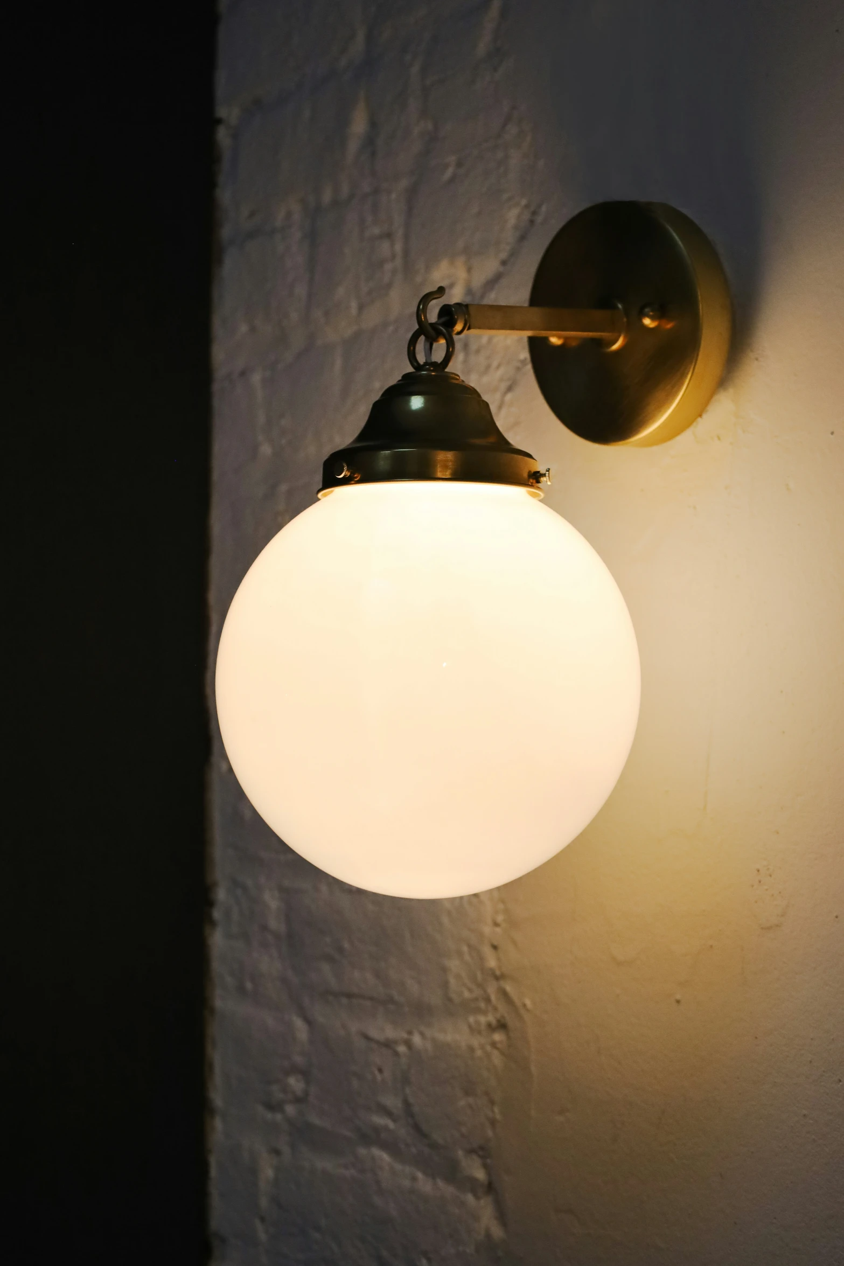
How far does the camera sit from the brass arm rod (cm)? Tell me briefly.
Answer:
The camera is 85.7 centimeters from the brass arm rod.
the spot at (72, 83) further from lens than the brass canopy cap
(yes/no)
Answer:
Yes.
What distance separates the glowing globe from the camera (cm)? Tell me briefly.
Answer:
70.8 centimeters, roughly.
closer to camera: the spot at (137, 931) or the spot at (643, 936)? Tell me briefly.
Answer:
The spot at (643, 936) sits closer.
